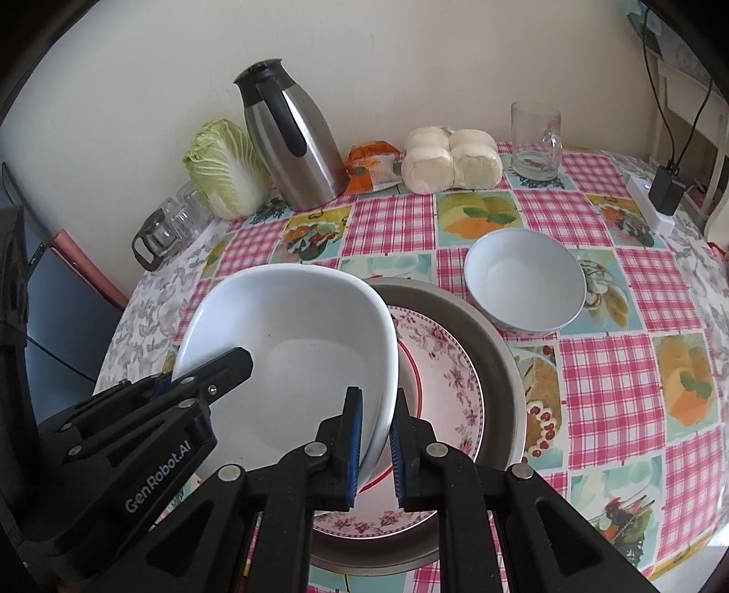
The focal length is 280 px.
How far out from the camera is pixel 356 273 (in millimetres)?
337

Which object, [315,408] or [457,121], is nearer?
[315,408]

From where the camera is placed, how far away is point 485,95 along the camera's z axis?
37.1 cm

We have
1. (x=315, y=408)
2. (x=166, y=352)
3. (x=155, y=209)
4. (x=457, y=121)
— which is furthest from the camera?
(x=155, y=209)

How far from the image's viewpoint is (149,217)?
500 mm

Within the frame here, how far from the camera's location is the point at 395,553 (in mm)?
129

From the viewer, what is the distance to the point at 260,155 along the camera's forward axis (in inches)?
14.98

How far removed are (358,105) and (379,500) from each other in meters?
0.61

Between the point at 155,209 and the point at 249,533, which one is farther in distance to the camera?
the point at 155,209

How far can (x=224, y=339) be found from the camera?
0.460ft

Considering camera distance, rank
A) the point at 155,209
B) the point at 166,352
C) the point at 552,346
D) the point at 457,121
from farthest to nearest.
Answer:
the point at 155,209, the point at 457,121, the point at 166,352, the point at 552,346

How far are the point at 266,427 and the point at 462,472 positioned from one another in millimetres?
119

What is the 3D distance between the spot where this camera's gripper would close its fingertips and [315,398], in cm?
4.1

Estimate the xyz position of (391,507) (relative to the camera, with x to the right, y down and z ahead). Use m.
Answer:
(0.015, 0.127, 0.162)

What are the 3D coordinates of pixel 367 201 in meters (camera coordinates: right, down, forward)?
(-0.002, -0.187, 0.410)

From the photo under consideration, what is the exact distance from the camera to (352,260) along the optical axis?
13.80 inches

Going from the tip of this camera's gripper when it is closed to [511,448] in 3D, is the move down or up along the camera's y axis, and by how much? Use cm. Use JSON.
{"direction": "down", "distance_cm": 4.1}

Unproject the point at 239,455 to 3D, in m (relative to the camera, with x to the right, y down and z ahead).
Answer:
(-0.069, 0.072, 0.126)

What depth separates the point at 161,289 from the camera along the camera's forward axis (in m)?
0.49

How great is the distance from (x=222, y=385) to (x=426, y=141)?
40.1cm

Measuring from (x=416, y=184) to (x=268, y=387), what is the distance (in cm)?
33.9

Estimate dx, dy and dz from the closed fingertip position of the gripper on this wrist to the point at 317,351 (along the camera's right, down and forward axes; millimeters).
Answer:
(-31, -19, 34)

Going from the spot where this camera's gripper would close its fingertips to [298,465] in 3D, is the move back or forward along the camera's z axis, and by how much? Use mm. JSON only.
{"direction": "back", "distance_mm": 60}

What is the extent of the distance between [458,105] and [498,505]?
59.7cm

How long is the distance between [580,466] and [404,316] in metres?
0.20

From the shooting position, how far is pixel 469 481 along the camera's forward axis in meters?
0.06

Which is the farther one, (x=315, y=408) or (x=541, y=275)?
(x=541, y=275)
